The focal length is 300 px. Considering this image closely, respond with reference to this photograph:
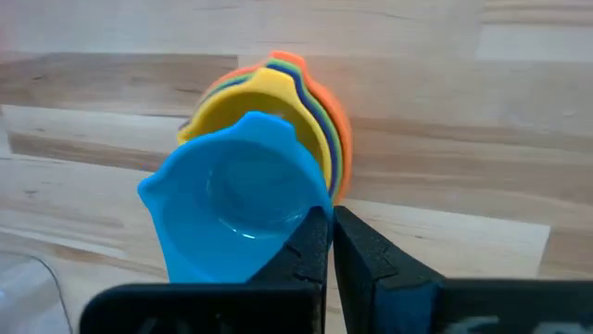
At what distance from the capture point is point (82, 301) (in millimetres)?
307

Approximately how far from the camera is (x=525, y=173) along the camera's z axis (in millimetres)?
168

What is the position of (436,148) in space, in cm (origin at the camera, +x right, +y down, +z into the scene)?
(7.9, -1.2, 17.7)

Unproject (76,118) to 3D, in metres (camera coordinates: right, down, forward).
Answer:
(-0.186, -0.042, 0.244)

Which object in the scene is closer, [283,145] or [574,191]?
[283,145]

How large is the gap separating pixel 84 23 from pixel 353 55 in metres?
0.20

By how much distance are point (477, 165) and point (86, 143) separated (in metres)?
0.29

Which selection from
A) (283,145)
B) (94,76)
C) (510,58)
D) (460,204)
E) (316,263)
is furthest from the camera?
(94,76)

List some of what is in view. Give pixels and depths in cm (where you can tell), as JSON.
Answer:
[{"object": "light blue cup", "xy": [232, 209], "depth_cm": 13.5}, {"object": "yellow cup", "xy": [277, 110]}]

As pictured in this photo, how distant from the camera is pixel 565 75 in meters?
0.15

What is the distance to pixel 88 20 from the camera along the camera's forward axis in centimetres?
21.6

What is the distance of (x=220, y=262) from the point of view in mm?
123

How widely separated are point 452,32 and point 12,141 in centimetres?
36.5

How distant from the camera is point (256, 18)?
0.18 metres

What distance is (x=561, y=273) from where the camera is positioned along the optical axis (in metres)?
0.18

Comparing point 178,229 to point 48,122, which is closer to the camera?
point 178,229

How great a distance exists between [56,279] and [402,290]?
1.275 feet

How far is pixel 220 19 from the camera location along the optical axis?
0.19 metres
